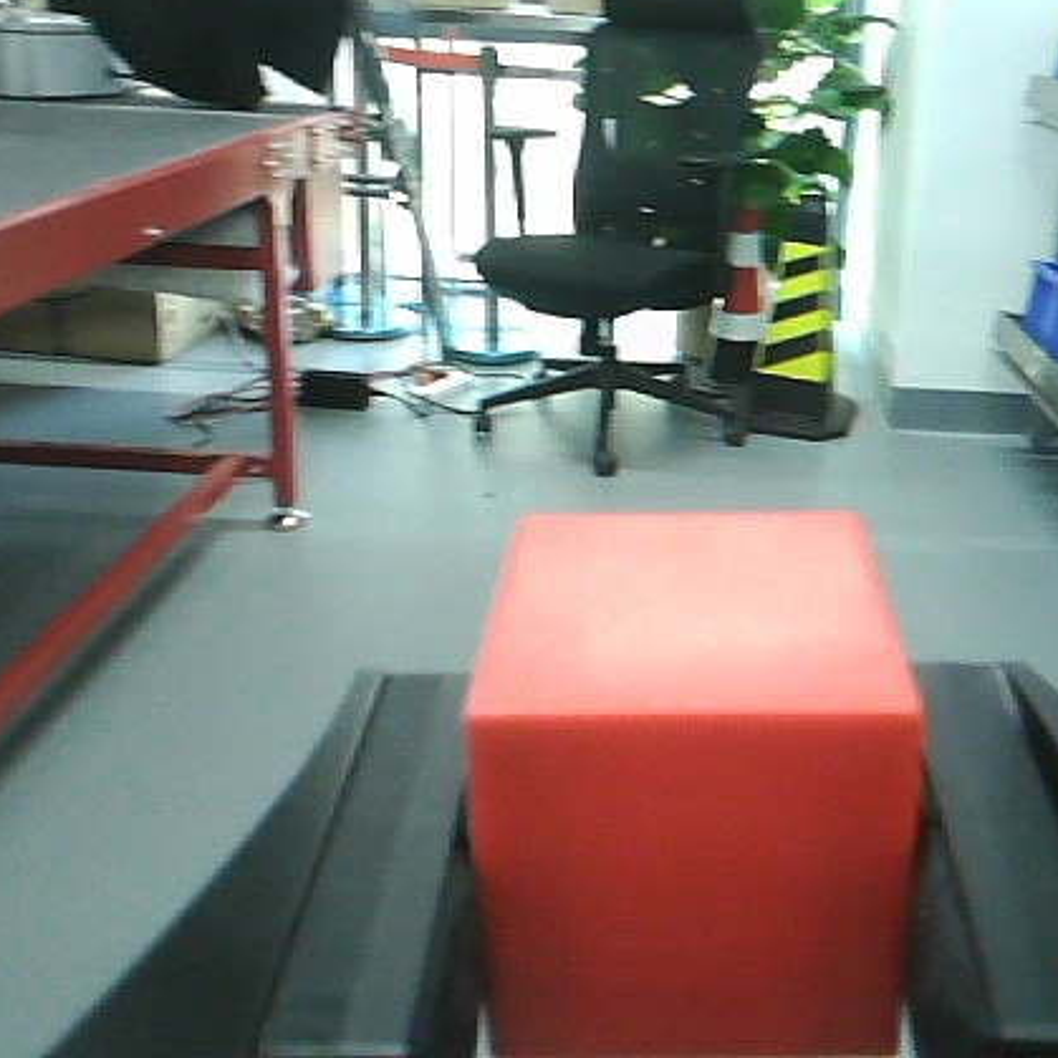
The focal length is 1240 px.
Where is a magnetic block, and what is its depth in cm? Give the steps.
Location: (695, 715)
Opposite edges: (470, 784), (920, 784)
Size in the image = 920 - 470 = 450 px
True size ≈ 3.3 cm
Depth = focal length × true size / size in the image = 1240 × 3.3 / 450 = 9.1 cm
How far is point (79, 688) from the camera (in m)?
1.98
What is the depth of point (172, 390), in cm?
339.7
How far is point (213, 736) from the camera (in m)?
1.87
